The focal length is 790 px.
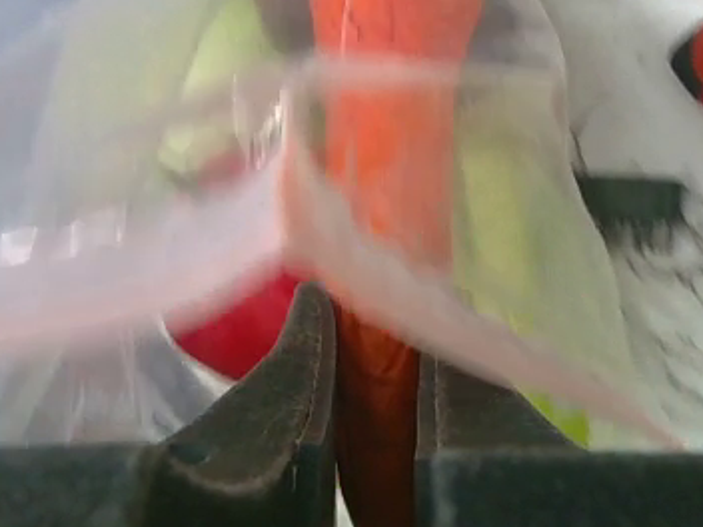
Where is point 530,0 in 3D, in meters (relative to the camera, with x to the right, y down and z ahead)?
(0.064, -0.094, 0.271)

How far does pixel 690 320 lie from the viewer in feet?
0.791

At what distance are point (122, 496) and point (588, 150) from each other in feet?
0.819

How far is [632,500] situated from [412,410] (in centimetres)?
5.8

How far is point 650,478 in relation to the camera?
3.3 centimetres

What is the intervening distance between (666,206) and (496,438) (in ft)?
0.609

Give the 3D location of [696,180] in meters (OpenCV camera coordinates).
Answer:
(0.109, -0.026, 0.237)

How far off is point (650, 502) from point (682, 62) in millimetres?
222

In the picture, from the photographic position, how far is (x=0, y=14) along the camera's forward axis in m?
0.480

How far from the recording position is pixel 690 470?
0.108 feet

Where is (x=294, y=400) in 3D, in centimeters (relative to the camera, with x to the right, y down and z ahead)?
(-0.6, 1.6, 9.4)

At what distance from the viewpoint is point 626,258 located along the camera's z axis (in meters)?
0.255

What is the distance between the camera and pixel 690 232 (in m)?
0.239

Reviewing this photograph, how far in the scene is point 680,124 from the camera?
0.786ft

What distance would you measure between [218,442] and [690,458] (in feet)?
0.189

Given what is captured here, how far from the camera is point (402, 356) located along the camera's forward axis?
0.358ft

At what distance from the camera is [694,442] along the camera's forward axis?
24.3 cm
